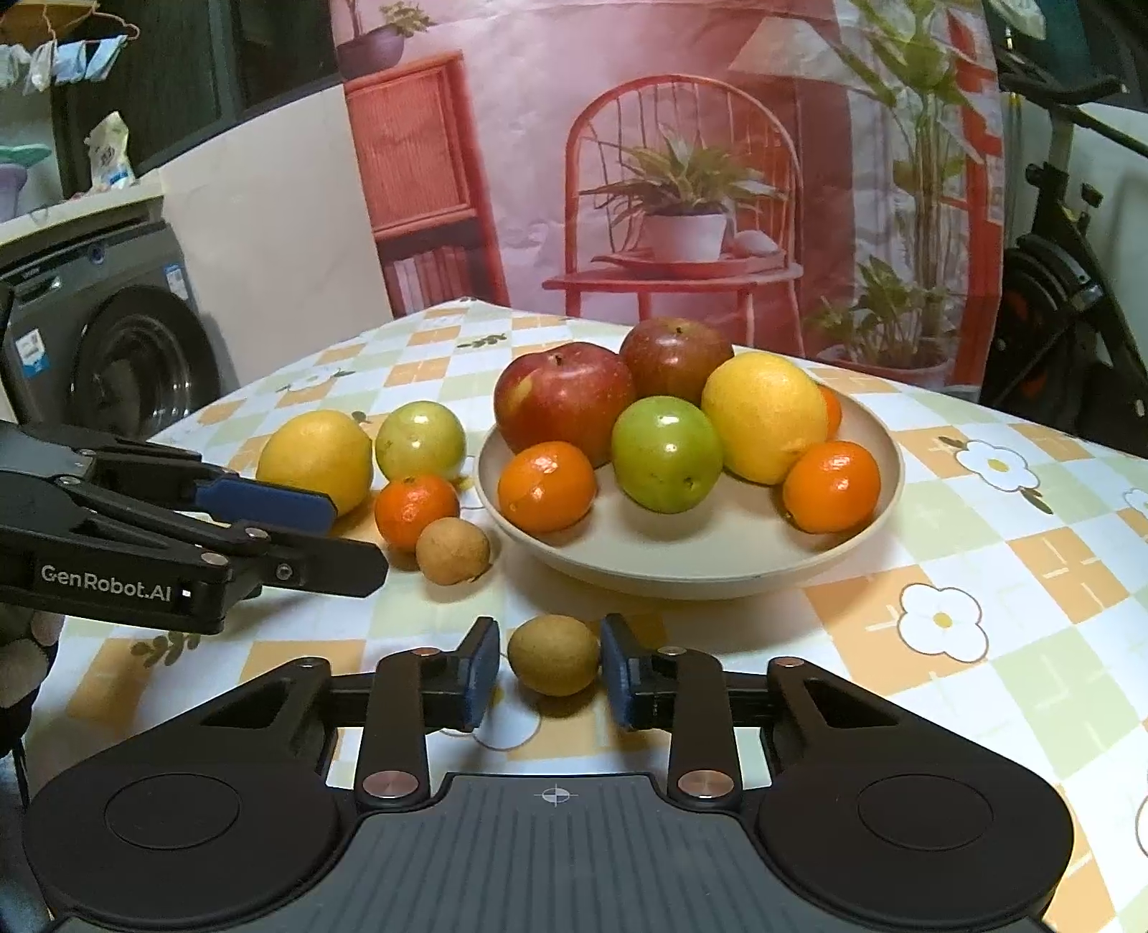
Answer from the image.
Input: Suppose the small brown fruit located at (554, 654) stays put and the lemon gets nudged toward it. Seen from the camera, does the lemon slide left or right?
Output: left
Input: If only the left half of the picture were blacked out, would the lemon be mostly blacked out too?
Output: no
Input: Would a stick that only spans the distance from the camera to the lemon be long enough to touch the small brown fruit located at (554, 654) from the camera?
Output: yes
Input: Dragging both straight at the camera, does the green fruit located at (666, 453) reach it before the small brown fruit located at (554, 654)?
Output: no
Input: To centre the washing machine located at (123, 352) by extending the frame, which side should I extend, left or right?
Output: left
